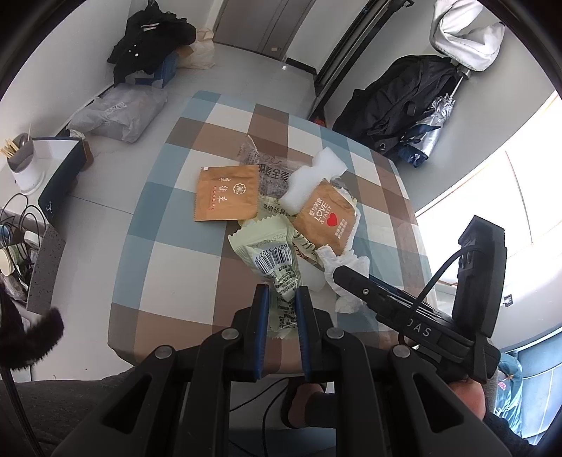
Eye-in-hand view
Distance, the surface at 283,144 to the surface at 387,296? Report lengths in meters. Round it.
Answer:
~0.25 meters
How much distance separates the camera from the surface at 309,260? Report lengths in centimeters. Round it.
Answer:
~22 centimeters
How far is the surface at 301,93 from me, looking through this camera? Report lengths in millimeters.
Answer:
~1411 millimeters
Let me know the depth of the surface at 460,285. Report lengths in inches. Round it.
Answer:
~6 inches
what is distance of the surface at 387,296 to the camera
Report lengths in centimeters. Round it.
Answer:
~14 centimeters
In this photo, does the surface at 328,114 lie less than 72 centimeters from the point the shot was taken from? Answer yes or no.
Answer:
no
